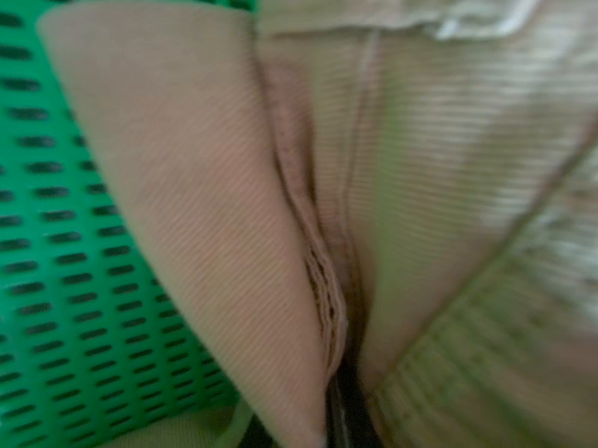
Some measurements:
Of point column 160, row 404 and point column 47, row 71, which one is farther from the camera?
It's point column 160, row 404.
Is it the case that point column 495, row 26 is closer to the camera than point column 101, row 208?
Yep.
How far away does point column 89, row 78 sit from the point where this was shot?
7.2 cm, roughly.
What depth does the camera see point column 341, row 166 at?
I'd estimate 7.4 cm.
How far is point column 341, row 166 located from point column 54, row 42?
approx 8.3 cm
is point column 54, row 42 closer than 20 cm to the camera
Yep.
